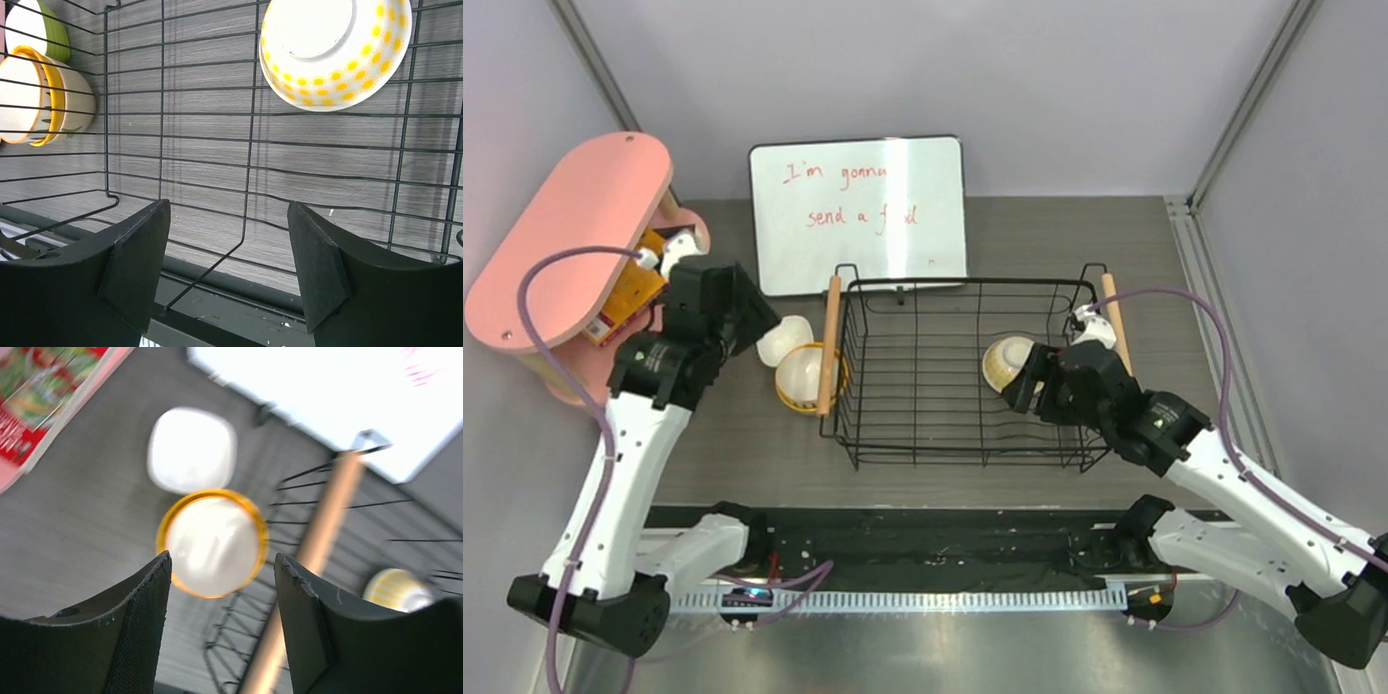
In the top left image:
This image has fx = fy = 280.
**how far left or right do the fingers have to go to be in line with the yellow-dotted bowl at <333, 50>
I need it in cm.**
right by 7.2 cm

**Find the depth of the yellow-dotted bowl at <333, 50>. I need it in cm.**
19.5 cm

